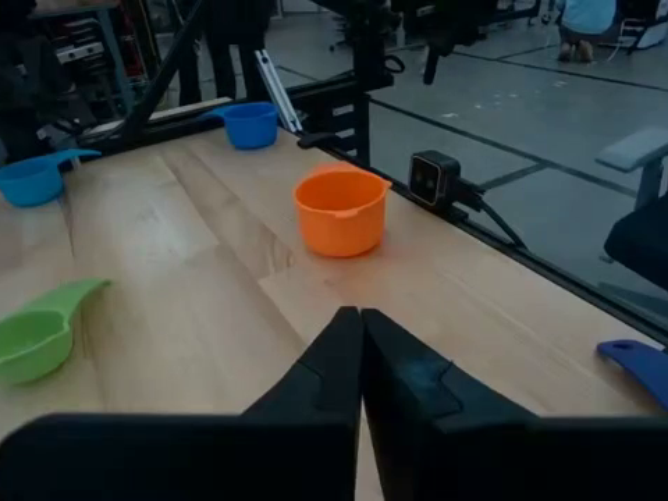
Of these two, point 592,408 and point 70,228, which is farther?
point 70,228

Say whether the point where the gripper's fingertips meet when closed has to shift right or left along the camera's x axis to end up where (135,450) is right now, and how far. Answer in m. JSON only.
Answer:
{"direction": "left", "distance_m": 0.024}

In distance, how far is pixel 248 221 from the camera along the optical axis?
1.579ft

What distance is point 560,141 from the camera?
274.7 cm

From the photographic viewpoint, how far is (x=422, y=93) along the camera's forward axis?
379.4 cm

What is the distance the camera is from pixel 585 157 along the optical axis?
252.7 centimetres

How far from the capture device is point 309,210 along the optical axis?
0.39 m

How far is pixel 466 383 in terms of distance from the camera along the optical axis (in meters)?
0.07

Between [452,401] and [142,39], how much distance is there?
153.79 inches

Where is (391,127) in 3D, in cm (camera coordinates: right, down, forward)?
(41.0, -87.7, 322.4)

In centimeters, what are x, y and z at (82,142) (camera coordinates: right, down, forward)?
(-38.3, -16.4, 67.8)

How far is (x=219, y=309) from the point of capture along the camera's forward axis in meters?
0.36

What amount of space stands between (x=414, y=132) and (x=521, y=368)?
9.682 ft

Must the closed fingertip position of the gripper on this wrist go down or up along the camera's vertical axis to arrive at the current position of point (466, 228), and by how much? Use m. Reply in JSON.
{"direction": "up", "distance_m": 0.041}

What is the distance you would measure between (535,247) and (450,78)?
2795 millimetres

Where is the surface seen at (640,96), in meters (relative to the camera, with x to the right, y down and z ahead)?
(2.255, -1.130, 3.321)

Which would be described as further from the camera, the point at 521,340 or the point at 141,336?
the point at 141,336

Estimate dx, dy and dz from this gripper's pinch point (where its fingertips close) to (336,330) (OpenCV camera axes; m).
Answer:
(-0.008, -0.004, -0.019)

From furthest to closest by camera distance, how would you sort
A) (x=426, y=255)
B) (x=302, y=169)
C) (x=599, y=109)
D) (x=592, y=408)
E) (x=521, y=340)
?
(x=599, y=109) > (x=302, y=169) > (x=426, y=255) > (x=521, y=340) > (x=592, y=408)

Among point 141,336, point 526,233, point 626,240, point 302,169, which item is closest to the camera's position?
point 141,336

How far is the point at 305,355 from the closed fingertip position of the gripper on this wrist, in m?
0.04

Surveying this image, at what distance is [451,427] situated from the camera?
0.186ft

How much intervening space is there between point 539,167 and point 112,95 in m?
2.80

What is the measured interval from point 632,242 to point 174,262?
0.86 metres

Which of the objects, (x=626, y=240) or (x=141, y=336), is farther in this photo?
(x=626, y=240)

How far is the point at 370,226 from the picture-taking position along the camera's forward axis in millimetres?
398

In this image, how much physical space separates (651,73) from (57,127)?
14.596 ft
